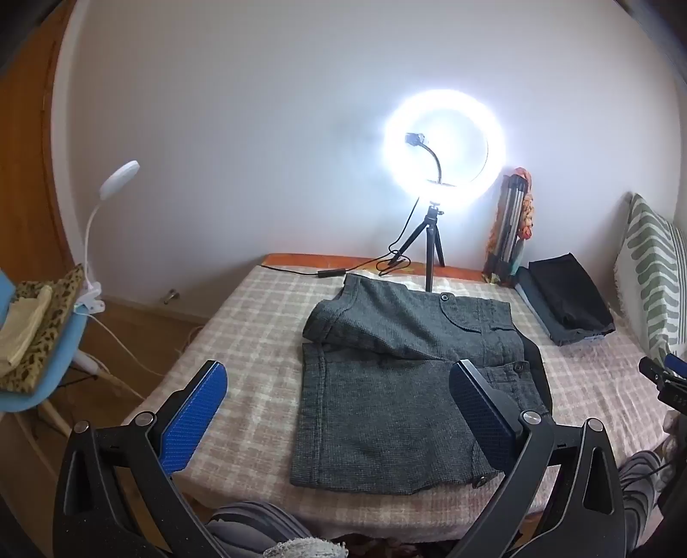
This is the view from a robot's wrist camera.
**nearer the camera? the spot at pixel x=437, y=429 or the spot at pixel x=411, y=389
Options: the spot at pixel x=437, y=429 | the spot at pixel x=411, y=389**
the spot at pixel x=437, y=429

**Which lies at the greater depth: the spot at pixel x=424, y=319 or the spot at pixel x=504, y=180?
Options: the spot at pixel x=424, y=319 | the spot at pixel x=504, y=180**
the spot at pixel x=504, y=180

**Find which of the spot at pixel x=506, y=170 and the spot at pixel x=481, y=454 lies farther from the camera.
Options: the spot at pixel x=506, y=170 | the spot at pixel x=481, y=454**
the spot at pixel x=506, y=170

